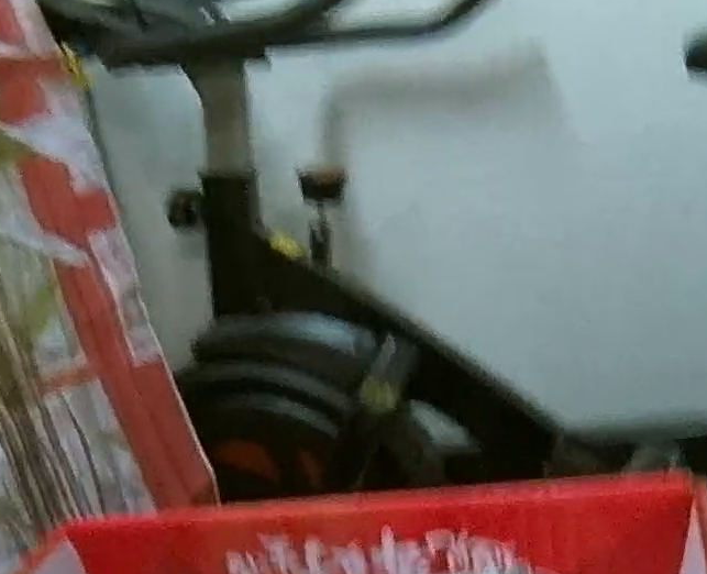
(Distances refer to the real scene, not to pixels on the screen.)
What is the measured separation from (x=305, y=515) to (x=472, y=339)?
0.84m

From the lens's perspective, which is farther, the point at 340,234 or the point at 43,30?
the point at 340,234

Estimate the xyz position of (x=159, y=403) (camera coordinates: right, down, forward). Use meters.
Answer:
(-0.206, 0.122, 0.852)

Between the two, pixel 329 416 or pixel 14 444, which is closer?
pixel 14 444

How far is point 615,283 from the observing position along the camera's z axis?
1058 millimetres

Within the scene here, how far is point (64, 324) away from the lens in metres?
0.76

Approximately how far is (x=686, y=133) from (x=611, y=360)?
32.4 centimetres

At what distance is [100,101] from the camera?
1.20 metres

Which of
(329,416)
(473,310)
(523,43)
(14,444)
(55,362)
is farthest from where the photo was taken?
(473,310)

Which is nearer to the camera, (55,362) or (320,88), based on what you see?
(55,362)

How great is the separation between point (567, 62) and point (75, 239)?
64.4 cm

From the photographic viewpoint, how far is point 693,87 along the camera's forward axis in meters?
0.96

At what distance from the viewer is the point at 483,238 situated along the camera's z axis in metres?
1.11

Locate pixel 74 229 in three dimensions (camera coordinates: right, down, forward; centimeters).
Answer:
(-27.3, -6.5, 78.9)

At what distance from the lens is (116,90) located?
3.919 feet

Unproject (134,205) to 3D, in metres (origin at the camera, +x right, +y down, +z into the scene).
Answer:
(-0.316, -0.129, 1.189)

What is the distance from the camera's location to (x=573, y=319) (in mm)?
1092

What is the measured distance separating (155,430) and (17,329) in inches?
8.03

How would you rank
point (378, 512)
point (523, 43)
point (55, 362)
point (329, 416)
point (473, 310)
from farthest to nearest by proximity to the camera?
point (473, 310)
point (523, 43)
point (329, 416)
point (55, 362)
point (378, 512)

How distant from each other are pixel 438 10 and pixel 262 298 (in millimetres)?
426

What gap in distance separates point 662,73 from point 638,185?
5.95 inches

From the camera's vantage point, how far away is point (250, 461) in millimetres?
989

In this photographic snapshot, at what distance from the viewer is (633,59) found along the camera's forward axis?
983 millimetres
